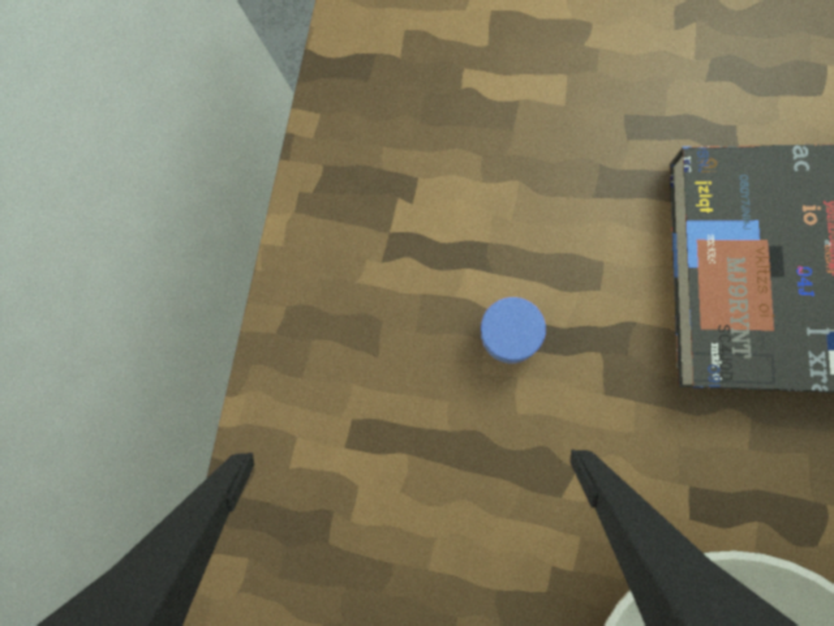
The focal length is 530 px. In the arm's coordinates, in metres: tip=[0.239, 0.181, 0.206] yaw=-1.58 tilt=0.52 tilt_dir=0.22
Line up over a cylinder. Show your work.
Cylinder: pixel (512, 330)
Where the gripper would land: (444, 432)
Offset right in the image: about 0.037 m
Offset up in the image: about 0.051 m
Image right, in the arm's axes = (cos(yaw), sin(yaw)) = (cos(-1.58), sin(-1.58)) = (-0.009, -1.000)
Image up, in the arm's axes = (-sin(yaw), cos(yaw)) = (1.000, -0.009)
Move = offset right * image right + offset up * image up = 0.037 * (-0.009, -1.000) + 0.051 * (1.000, -0.009) = (0.051, -0.037) m
Target = tip + move = (0.239, 0.181) + (0.051, -0.037) = (0.290, 0.144) m
Length of the move = sqrt(0.051^2 + (-0.037)^2) = 0.063 m
Lined up before the move (within 0.02 m)? 0.063 >= 0.02, so no
